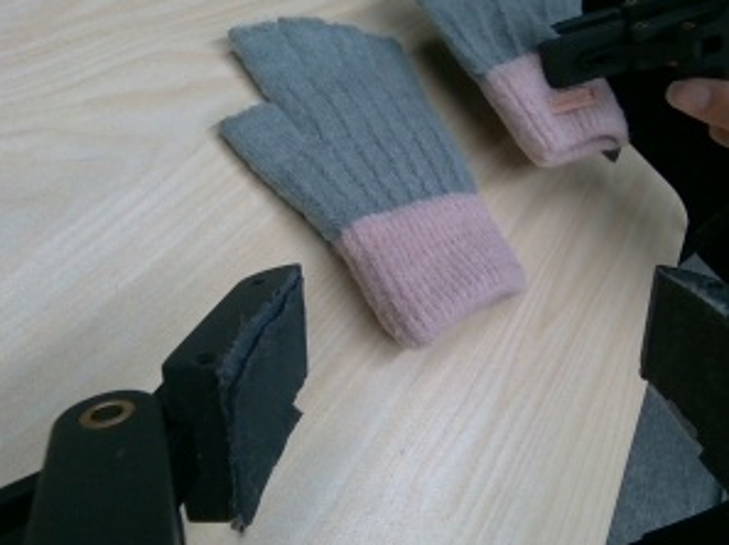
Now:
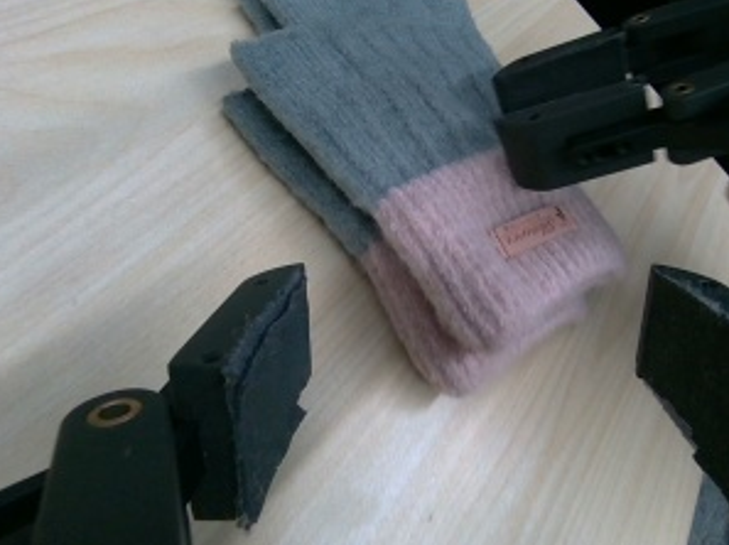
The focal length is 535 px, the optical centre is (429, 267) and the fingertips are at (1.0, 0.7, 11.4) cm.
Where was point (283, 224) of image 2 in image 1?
[274, 226]
